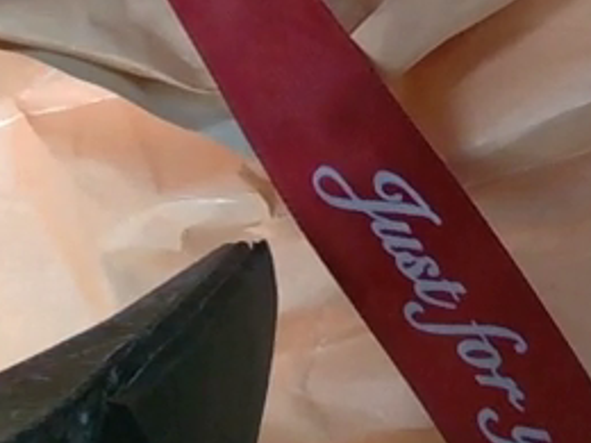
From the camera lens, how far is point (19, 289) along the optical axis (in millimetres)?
199

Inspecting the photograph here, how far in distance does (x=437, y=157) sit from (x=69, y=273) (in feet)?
0.263

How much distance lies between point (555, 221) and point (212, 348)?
0.075 meters

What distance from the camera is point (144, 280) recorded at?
18.5 centimetres

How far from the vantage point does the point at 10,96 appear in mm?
189

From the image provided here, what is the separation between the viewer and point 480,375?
0.149m

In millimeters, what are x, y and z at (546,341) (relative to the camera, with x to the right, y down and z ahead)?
(37, 18, 144)

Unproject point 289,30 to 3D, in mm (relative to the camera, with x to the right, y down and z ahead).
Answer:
(-1, -28, 144)

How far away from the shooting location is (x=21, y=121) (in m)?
0.192

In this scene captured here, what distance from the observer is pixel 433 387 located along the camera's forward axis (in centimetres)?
15.3

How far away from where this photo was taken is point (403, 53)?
0.464ft

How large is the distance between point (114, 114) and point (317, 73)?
5.1cm

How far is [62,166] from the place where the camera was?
7.44 inches

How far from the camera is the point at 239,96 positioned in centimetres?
15.1

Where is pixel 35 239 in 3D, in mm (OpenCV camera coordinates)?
(-46, 3, 195)
